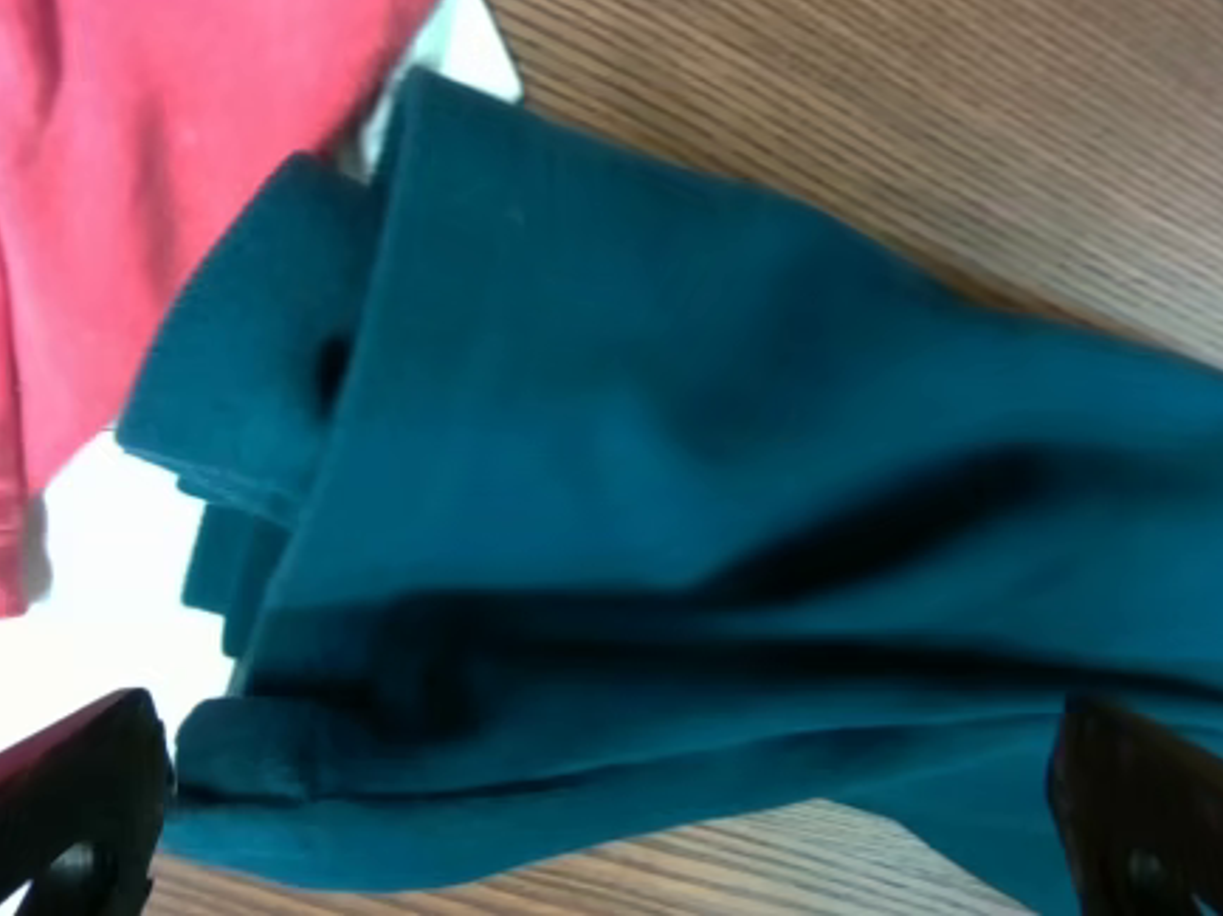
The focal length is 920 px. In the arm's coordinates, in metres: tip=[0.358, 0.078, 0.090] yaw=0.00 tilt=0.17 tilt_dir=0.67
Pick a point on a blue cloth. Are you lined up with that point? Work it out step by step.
Blue cloth: pixel (705, 520)
Spot straight below the gripper: (556, 463)
Offset right in the picture ≈ 0.029 m
Offset up in the picture ≈ -0.015 m
Picture right, in the arm's axes = (cos(yaw), sin(yaw)) = (cos(0.00), sin(0.00)) = (1.000, 0.000)
Picture up, in the arm's axes = (-sin(yaw), cos(yaw)) = (0.000, 1.000)
Move = offset right · picture right + offset up · picture up = 0.029 · (1.000, 0.000) + (-0.015) · (0.000, 1.000) = (0.029, -0.015) m
New position = tip + move = (0.358, 0.078) + (0.029, -0.015) = (0.387, 0.063) m
Distance to move = √(0.029² + (-0.015)²) = 0.033 m
Lined up (within 0.02 m)? 0.033 ≥ 0.02, so no
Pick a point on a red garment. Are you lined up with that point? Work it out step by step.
Red garment: pixel (23, 74)
Spot straight below the gripper: (556, 463)
Offset right in the picture ≈ -0.081 m
Offset up in the picture ≈ 0.064 m
Picture right, in the arm's axes = (cos(yaw), sin(yaw)) = (cos(0.00), sin(0.00)) = (1.000, 0.000)
Picture up, in the arm's axes = (-sin(yaw), cos(yaw)) = (0.000, 1.000)
Move = offset right · picture right + offset up · picture up = -0.081 · (1.000, 0.000) + 0.064 · (0.000, 1.000) = (-0.081, 0.064) m
New position = tip + move = (0.358, 0.078) + (-0.081, 0.064) = (0.277, 0.142) m
Distance to move = √((-0.081)² + 0.064²) = 0.103 m
Lined up (within 0.02 m)? 0.103 ≥ 0.02, so no
